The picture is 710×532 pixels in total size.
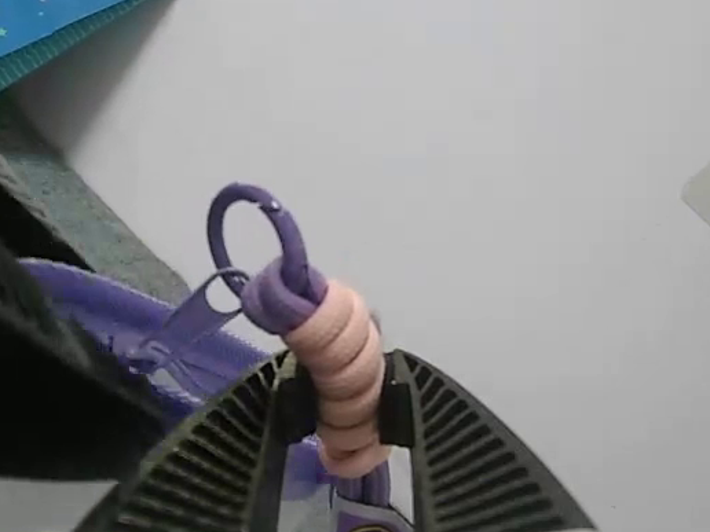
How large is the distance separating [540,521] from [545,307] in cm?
41.2

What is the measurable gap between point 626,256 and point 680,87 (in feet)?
0.416

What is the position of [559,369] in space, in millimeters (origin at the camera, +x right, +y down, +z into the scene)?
(155, 78, 466)

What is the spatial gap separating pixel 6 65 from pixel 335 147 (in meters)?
0.277

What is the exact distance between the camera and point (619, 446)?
452 millimetres

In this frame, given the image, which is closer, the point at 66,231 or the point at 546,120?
the point at 546,120

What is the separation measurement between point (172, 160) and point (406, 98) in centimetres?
23.3

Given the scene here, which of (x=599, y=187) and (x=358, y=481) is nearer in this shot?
(x=358, y=481)

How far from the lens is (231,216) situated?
569mm

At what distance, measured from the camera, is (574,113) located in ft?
1.491

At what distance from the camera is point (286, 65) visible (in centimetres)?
54.2

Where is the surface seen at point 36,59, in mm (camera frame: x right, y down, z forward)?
(-270, -176, 542)

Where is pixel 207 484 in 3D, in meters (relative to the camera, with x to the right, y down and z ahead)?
(-0.020, 0.029, 0.086)

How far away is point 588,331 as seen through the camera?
457 millimetres

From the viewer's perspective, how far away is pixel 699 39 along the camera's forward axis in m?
0.421

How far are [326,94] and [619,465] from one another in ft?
1.229

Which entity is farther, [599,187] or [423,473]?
[599,187]

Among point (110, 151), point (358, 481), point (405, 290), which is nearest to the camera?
point (358, 481)

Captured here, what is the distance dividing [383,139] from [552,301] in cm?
18.9

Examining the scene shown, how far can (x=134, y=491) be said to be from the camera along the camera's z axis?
0.082 meters

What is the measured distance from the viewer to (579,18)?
450 mm

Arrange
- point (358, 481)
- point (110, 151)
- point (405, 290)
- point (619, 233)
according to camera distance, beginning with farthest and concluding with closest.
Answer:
1. point (110, 151)
2. point (405, 290)
3. point (619, 233)
4. point (358, 481)

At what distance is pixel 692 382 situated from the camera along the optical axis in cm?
43.2
